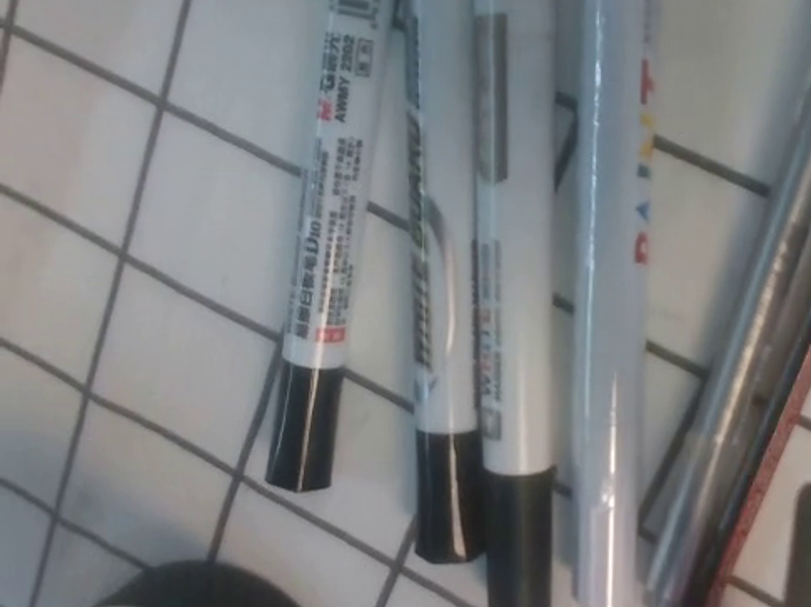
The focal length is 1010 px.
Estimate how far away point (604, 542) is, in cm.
22.0
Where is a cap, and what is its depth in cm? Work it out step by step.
Pixel: (309, 392)
Opposite edges: (296, 491), (313, 369)
Size in the image = √((313 - 296)² + (491 - 369)²) = 123 px
Physical size ≈ 3.1 cm
Depth = focal length · physical size / size in the image = 1010 · 3.1 / 123 = 25.5 cm
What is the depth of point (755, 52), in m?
0.201
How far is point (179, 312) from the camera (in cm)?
25.7
